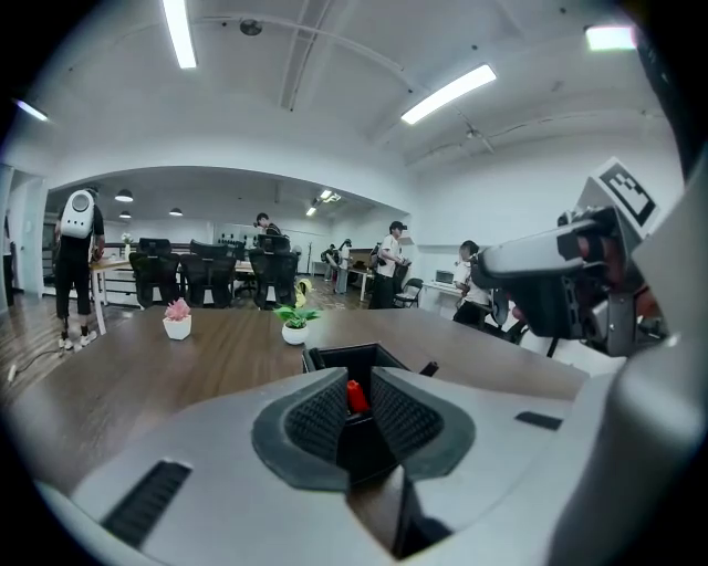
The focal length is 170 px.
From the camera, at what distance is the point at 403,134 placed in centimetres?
233.2

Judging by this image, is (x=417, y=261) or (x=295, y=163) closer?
(x=295, y=163)

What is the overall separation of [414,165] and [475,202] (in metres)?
1.544

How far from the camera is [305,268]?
16.339ft

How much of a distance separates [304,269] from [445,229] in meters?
3.940

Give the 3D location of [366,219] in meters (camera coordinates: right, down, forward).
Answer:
(0.298, -1.912, 4.839)

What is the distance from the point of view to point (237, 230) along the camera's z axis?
14.795 ft

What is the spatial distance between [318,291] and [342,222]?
7.949 ft

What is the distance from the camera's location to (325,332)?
1.545 ft

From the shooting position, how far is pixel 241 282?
351.0 centimetres

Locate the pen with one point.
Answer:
(354,396)

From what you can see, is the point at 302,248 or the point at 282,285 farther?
the point at 302,248

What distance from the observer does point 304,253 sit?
4895mm

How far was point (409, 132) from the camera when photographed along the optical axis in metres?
2.244

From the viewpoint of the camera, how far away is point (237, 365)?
0.258 meters

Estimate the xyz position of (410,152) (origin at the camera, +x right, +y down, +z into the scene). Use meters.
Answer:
(1.092, -2.644, 2.770)

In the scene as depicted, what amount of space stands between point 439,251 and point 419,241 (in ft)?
1.562

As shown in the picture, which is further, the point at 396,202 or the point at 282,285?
the point at 396,202
